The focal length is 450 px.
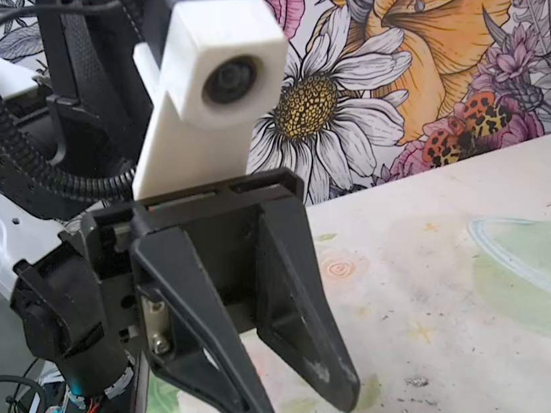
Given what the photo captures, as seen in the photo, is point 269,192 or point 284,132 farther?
point 284,132

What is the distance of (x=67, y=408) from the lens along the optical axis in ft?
1.361

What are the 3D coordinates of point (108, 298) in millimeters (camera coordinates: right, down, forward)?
(-73, 38, 189)

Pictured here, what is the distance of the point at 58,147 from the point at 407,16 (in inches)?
22.89

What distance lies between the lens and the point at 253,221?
0.636 feet

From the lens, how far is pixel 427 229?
0.582m

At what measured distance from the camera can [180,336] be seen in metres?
0.179

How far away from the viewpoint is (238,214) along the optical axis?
188mm

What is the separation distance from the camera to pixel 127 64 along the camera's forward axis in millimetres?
219

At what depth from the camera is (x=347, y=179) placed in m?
0.765

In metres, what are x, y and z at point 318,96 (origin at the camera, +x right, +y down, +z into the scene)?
(0.062, -0.151, 0.707)

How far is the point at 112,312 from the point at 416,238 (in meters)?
0.448

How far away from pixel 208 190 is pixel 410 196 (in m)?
0.516

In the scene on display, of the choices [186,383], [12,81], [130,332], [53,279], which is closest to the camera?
[186,383]

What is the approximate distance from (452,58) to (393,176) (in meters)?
0.187

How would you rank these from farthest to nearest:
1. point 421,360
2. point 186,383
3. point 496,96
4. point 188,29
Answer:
point 496,96, point 421,360, point 186,383, point 188,29

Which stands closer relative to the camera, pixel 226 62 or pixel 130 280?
pixel 226 62

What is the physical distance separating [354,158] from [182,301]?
630mm

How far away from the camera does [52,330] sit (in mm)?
341

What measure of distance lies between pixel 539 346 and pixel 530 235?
6.78 inches

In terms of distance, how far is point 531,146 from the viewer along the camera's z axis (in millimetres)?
724

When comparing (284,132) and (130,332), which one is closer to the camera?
(130,332)

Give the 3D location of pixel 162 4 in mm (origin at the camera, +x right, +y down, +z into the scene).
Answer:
(-34, -55, 137)
